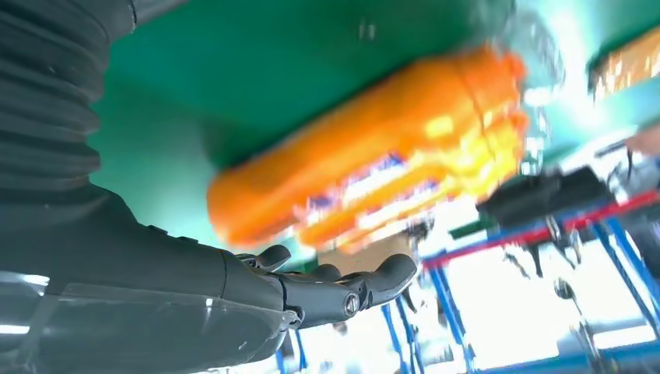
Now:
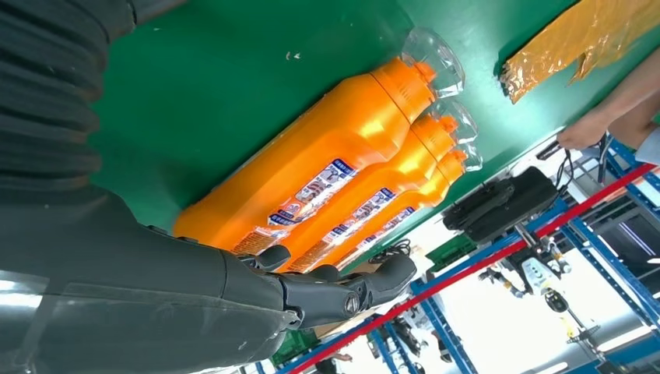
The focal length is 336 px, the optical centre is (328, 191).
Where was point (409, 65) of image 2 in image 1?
[498, 54]
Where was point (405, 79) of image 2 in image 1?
[490, 74]
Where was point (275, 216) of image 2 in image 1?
[314, 201]
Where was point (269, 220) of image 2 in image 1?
[308, 202]
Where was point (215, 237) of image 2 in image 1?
[249, 209]
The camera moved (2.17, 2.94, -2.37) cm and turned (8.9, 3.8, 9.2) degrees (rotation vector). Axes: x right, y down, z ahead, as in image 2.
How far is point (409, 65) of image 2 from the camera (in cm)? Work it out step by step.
In image 1: (498, 54)
Lens distortion: small
Without the rotation = (498, 54) rotated by (-8.9, -3.8, -9.2) degrees = (445, 93)
Parallax in x = 445 - 409 = 36 px
Pixels from centre = 445 - 328 = 117 px
Depth = (focal length × move right - pixels from centre × move ahead) / parallax = (336 × 2.17 - 117 × (-2.37)) / 36 = (729.12 - (-277.29)) / 36 = 1006.41 / 36 = 28.0 cm
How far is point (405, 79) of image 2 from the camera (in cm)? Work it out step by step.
In image 1: (490, 74)
Lens distortion: small
Without the rotation = (490, 74) rotated by (-8.9, -3.8, -9.2) degrees = (442, 111)
Parallax in x = 442 - 405 = 37 px
Pixels from centre = 442 - 328 = 114 px
Depth = (focal length × move right - pixels from centre × move ahead) / parallax = (336 × 2.17 - 114 × (-2.37)) / 37 = (729.12 - (-270.18)) / 37 = 999.3 / 37 = 27.0 cm
